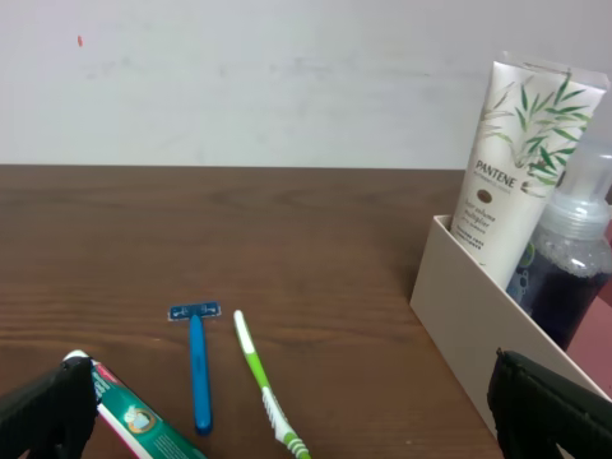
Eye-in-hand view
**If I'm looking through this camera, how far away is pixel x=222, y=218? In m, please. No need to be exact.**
Close to 0.48 m.

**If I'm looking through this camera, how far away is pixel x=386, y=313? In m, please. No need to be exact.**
Close to 0.36 m.

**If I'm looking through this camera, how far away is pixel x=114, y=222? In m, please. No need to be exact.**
Close to 0.46 m.

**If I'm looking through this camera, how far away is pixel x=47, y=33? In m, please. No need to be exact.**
Close to 0.48 m.

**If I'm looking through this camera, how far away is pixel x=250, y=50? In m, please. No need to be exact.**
Close to 0.53 m.

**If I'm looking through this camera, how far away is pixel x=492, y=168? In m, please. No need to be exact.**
Close to 0.27 m.

